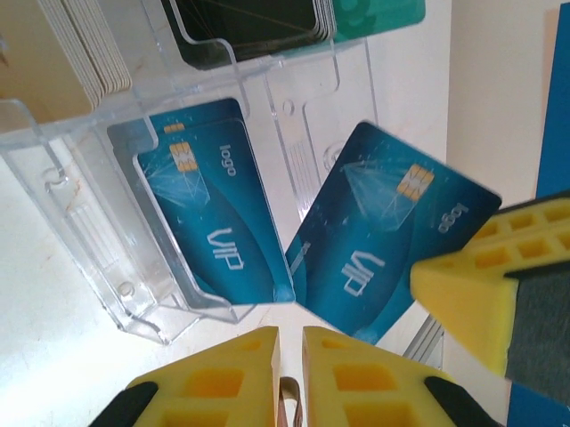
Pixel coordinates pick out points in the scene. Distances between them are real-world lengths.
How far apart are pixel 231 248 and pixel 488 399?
0.773 metres

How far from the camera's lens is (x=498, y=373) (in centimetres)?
10.9

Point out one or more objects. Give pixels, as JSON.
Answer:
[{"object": "clear rack", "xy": [80, 240]}]

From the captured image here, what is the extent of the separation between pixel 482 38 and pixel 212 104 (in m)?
0.568

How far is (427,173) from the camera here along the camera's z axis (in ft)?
0.413

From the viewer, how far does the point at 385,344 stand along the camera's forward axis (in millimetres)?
458

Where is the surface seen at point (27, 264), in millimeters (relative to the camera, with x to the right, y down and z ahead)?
(-103, 21, 138)

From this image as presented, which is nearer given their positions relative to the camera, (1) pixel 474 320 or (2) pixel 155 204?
(1) pixel 474 320

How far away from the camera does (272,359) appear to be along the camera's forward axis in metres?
0.072

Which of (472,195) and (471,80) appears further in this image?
(471,80)

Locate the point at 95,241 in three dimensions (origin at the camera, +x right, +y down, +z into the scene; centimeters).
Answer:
(-8.6, 1.3, 15.7)

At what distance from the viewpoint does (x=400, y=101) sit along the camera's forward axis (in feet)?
1.315

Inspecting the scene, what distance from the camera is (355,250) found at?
0.467ft

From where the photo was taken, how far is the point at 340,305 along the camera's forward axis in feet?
0.498

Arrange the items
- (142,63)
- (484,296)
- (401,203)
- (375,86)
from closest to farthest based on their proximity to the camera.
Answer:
(484,296) → (401,203) → (142,63) → (375,86)

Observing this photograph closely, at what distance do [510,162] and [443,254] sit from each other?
0.525 meters

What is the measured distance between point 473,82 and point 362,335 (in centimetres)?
54.4

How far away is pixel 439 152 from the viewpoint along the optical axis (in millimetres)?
539
